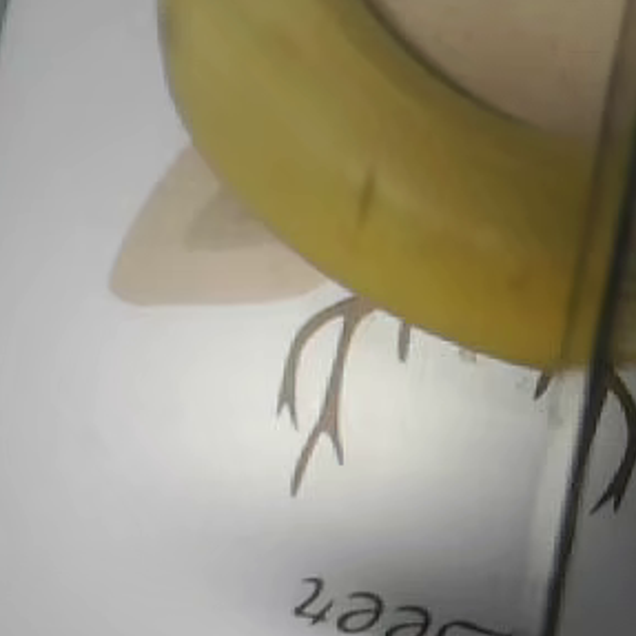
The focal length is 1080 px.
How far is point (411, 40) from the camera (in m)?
0.19
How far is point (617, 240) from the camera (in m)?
0.18
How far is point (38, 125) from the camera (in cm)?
19.0
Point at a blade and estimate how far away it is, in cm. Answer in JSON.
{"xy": [632, 100], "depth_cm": 18.7}
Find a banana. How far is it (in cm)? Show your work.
Location: (459, 213)
Endpoints: (309, 259), (435, 74)
Size in pixels = √((435 - 309)² + (259 - 74)²) = 224 px
Physical size ≈ 3.5 cm
Distance from the camera = focal length × physical size / size in pixels = 1080 × 3.5 / 224 = 16.9 cm
